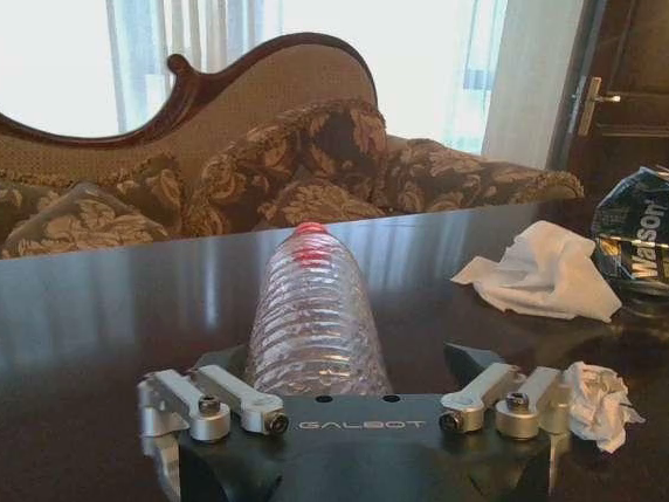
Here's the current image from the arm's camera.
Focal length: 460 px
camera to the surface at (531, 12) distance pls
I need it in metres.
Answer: 2.12 meters
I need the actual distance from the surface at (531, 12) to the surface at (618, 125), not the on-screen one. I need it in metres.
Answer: 0.65 meters
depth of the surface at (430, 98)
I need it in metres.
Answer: 2.81 meters
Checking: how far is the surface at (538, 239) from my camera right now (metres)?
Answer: 0.35 meters
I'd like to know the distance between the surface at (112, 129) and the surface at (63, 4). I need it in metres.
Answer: 0.50 meters
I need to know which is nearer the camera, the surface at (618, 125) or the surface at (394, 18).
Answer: the surface at (618, 125)
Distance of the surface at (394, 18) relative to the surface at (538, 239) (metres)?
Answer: 2.52 meters
